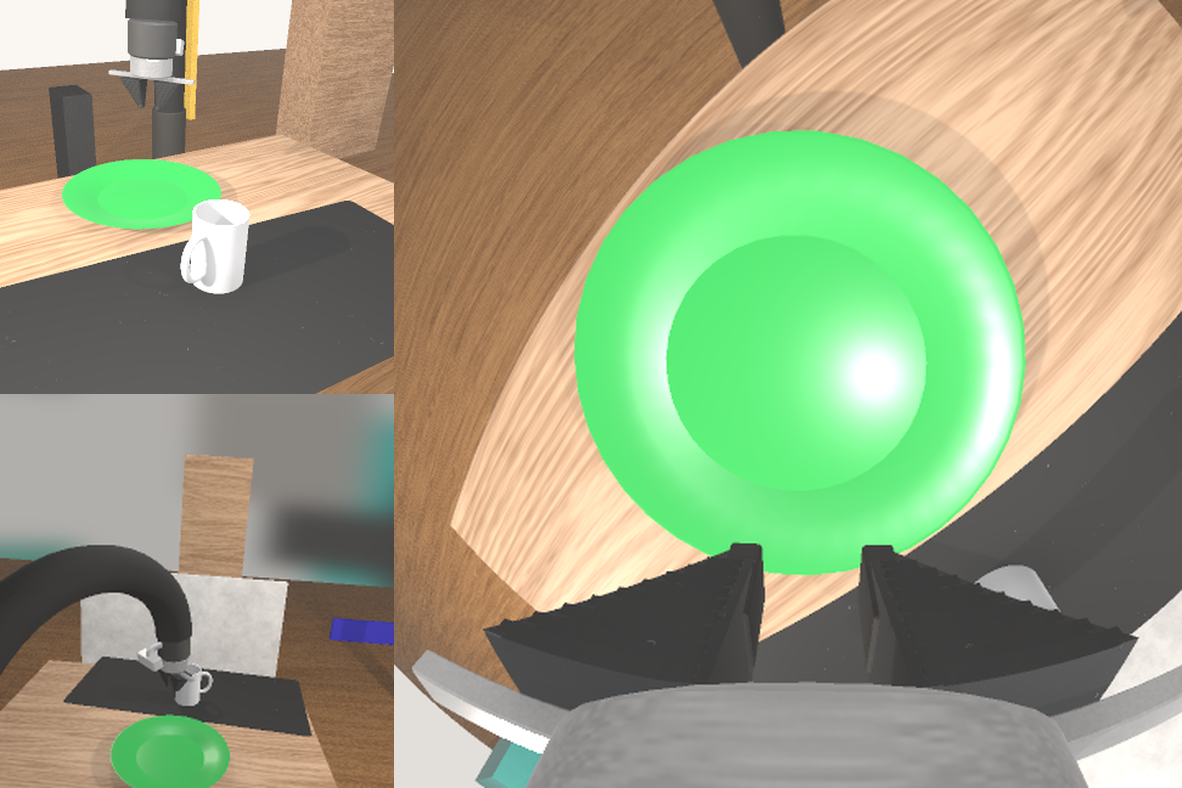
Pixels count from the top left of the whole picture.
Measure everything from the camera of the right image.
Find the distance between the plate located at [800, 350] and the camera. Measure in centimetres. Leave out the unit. 23.3
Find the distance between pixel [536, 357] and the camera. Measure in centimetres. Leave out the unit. 25.4
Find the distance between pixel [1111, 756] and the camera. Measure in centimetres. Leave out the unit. 31.7
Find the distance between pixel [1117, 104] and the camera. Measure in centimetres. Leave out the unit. 16.8
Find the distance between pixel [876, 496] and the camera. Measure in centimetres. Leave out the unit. 24.7
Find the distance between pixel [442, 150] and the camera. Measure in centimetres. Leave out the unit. 82.5
